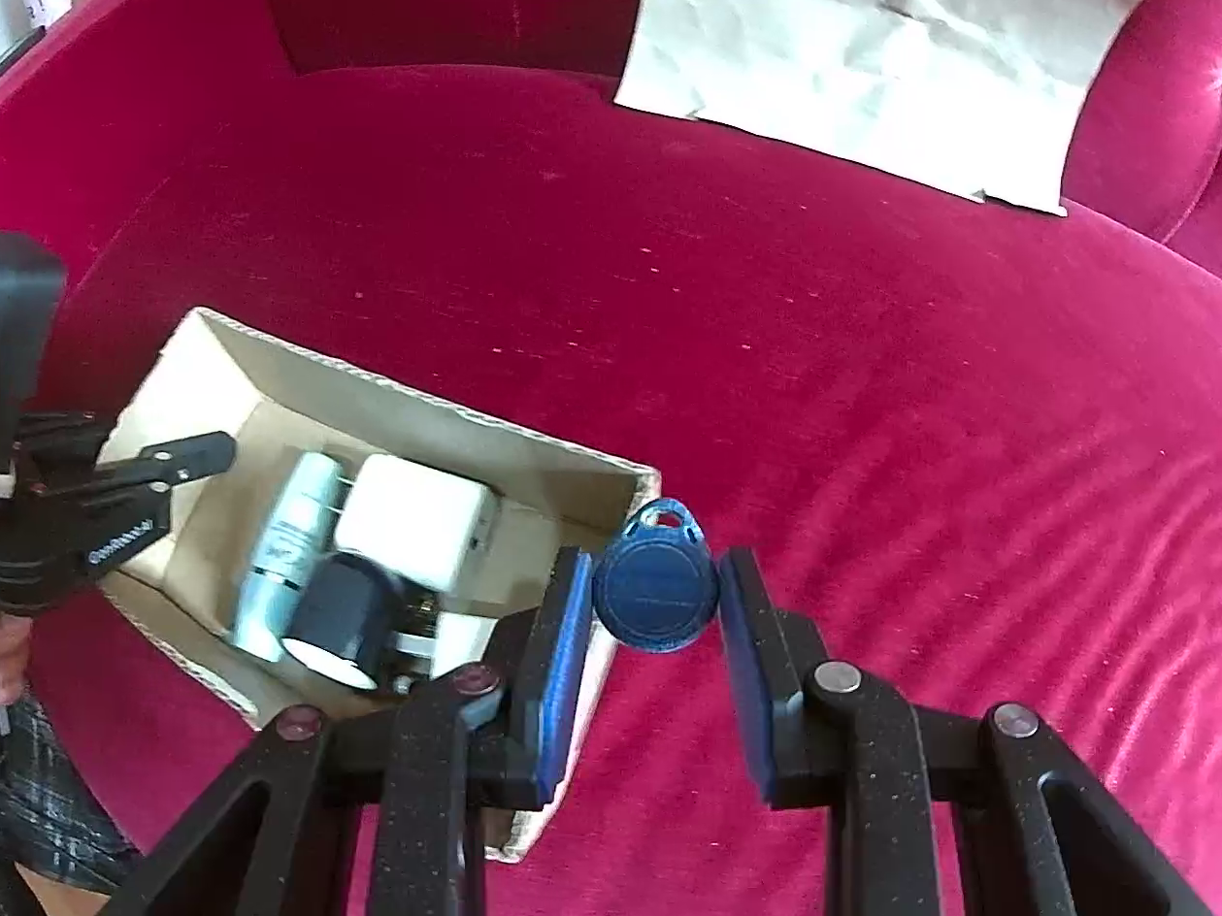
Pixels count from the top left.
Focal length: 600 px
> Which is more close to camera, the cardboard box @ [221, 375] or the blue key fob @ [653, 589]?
blue key fob
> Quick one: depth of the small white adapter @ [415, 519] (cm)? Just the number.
19.4
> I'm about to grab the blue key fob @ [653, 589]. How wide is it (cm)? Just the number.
2.5
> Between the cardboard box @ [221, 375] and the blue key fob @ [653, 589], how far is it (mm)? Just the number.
227
